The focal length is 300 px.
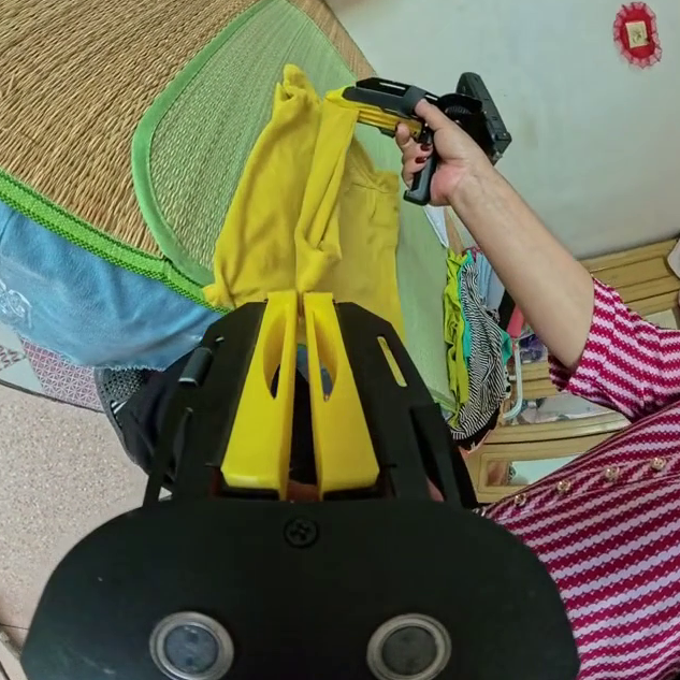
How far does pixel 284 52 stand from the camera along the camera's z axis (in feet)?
1.365

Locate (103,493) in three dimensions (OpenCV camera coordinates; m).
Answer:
(-0.664, 0.476, 0.647)

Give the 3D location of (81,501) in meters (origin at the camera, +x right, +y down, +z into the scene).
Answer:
(-0.701, 0.487, 0.583)

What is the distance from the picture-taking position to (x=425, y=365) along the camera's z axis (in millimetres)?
821

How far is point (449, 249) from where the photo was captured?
141.1cm

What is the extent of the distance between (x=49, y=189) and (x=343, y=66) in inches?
36.35

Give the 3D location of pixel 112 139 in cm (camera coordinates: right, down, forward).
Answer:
(-19.1, -16.8, 17.1)

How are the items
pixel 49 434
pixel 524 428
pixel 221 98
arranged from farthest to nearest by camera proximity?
pixel 524 428 > pixel 49 434 > pixel 221 98

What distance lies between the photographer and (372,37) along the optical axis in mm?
795

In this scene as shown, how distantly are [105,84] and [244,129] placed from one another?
0.626 ft

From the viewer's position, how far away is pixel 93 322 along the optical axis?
0.230 m

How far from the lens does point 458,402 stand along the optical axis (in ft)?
3.615

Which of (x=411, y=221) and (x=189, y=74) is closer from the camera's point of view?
(x=189, y=74)

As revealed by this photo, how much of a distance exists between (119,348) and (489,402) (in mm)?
1444

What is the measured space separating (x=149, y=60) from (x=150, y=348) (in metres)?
0.337

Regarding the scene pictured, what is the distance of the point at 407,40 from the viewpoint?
2.608 feet

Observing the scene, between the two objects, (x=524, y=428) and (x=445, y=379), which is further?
(x=524, y=428)

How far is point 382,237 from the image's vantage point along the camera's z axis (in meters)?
0.656

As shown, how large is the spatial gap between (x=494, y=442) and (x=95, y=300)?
97.48 inches

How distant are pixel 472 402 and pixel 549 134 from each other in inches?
54.24

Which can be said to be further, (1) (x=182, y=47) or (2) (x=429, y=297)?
(2) (x=429, y=297)

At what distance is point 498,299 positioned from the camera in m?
1.764

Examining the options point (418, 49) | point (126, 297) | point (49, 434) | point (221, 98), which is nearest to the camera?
point (126, 297)
